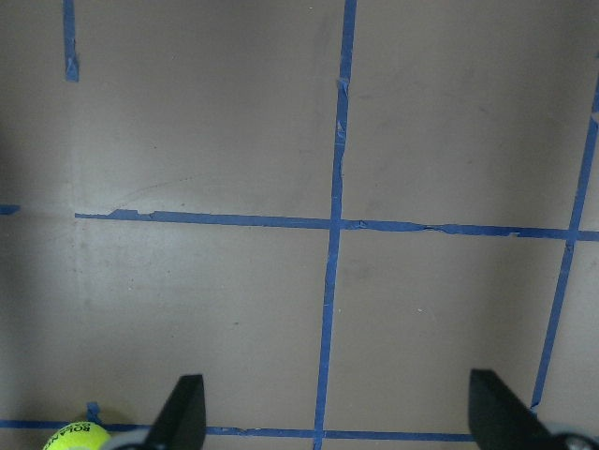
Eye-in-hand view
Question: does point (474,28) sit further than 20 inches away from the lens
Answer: No.

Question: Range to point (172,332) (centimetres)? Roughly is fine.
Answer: Maybe 45 centimetres.

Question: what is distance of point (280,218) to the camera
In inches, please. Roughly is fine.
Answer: Looks like 17 inches.

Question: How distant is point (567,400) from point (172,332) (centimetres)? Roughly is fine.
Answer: About 44 centimetres apart.

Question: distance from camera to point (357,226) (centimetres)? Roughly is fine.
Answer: It's 42 centimetres away.

